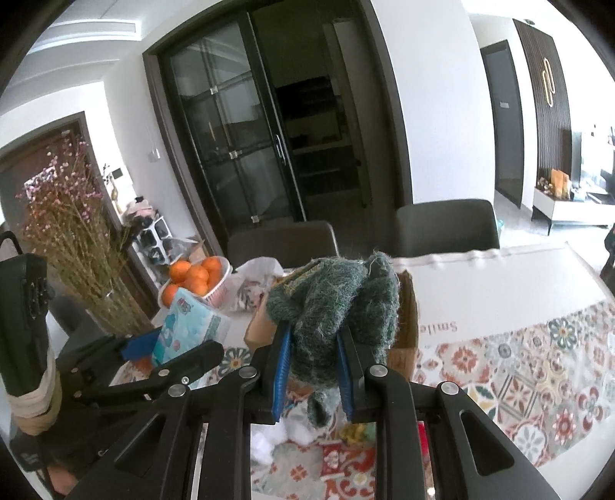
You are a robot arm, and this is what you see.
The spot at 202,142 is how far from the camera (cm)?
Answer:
Maybe 142.1 centimetres.
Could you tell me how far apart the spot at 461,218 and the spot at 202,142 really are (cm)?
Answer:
Roughly 165.8 centimetres in a straight line.
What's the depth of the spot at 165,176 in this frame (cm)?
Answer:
About 148.0 centimetres from the camera.
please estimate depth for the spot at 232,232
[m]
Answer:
I'd estimate 1.846 metres.
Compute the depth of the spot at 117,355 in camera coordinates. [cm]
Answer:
Somewhere near 13.0 centimetres.
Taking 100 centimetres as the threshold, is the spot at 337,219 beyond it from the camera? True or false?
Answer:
true
